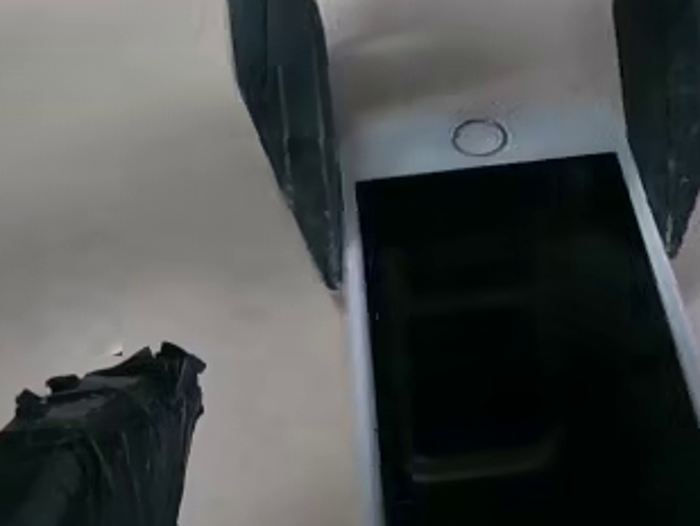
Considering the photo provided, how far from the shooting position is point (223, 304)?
0.164 m

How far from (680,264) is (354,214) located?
62 millimetres

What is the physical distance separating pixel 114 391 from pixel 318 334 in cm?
7.7

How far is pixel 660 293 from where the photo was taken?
0.146m

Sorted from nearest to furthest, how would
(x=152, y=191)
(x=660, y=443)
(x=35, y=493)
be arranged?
(x=35, y=493)
(x=660, y=443)
(x=152, y=191)

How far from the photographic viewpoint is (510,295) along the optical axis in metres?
0.149

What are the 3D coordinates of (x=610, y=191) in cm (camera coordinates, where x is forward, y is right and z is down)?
(15.9, 4.7, -1.3)

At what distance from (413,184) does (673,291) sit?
5.0cm

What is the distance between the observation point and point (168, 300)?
165 millimetres

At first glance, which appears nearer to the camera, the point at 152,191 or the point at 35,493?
the point at 35,493

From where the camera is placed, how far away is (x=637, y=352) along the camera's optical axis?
141 millimetres

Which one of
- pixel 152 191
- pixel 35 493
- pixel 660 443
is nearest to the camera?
pixel 35 493

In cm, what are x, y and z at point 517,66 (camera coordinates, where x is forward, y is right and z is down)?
(19.5, 3.6, -4.2)

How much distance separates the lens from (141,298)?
16.5cm

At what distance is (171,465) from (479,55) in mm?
131

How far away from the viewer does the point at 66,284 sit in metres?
0.167

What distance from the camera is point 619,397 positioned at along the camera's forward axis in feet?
0.447

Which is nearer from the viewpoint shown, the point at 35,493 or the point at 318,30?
the point at 35,493

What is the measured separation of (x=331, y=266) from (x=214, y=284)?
0.082 feet

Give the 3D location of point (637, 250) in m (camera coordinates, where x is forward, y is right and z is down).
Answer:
(0.151, 0.050, -0.002)

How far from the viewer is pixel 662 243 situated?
0.152 meters

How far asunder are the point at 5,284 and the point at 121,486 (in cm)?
10.1
